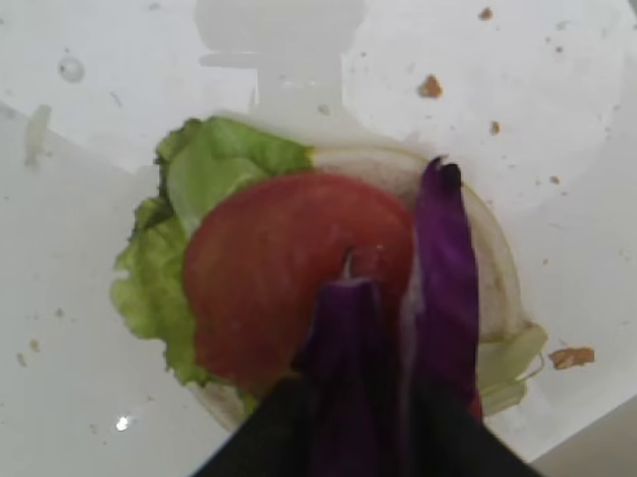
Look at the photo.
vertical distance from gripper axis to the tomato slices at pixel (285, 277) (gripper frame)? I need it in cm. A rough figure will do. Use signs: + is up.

2

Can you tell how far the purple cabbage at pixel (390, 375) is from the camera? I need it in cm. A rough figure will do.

13

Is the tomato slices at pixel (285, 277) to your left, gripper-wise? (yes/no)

yes

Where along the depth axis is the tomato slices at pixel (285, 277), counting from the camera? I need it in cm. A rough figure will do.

14

